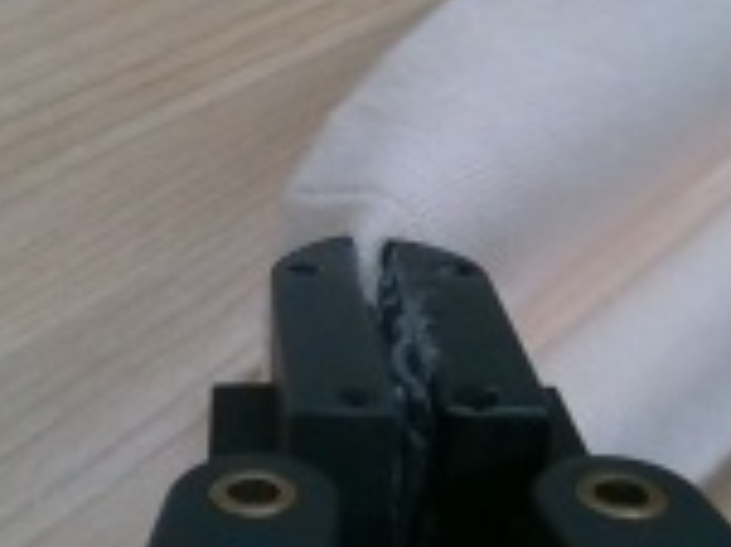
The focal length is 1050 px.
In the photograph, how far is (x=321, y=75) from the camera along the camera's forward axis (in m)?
0.175

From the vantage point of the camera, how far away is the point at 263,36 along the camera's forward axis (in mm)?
176

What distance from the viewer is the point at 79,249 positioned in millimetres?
145

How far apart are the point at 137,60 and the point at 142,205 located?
29 millimetres

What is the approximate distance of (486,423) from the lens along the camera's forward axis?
0.080 meters

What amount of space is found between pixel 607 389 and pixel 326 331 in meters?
0.049

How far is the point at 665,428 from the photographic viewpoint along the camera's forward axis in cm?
13.3

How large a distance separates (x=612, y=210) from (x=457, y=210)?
2.9 cm

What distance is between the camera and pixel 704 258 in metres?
0.144

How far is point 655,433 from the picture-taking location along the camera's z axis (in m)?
0.132

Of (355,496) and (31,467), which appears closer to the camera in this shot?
(355,496)

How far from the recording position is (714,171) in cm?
15.3

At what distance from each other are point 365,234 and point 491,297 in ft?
0.076

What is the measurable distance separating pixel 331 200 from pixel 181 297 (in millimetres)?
34

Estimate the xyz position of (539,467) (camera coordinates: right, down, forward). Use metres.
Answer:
(0.013, 0.015, 0.081)

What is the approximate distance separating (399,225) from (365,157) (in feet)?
0.035

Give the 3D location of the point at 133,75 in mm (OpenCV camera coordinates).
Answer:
(-37, -31, 165)

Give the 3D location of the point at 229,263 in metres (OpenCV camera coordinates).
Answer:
(-0.020, -0.001, 0.150)

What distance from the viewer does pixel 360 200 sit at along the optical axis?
0.119 m
